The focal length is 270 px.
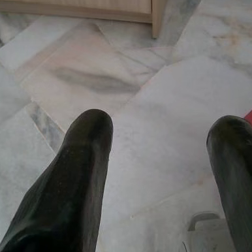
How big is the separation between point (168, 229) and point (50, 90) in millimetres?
471

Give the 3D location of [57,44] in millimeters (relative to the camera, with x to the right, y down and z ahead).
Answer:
(-207, -249, 815)

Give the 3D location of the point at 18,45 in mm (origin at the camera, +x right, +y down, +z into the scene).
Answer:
(-333, -250, 830)

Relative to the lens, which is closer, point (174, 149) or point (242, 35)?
point (174, 149)

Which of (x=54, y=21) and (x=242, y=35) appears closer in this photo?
(x=242, y=35)

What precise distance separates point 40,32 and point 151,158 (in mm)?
542

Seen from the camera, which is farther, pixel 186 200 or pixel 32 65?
pixel 32 65

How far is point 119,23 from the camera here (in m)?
0.827

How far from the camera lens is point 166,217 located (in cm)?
56.2

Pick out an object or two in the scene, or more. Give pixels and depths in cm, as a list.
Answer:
- marble floor (147, 85): 71.4 cm

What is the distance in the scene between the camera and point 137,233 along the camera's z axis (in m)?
0.554

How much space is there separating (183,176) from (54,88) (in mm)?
418

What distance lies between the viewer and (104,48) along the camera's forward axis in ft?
2.591

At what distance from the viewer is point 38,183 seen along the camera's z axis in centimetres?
6.7

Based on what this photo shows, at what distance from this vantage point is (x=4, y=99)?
29.29 inches

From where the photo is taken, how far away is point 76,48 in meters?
0.800

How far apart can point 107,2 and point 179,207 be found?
54.9cm

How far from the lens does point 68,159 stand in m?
0.070
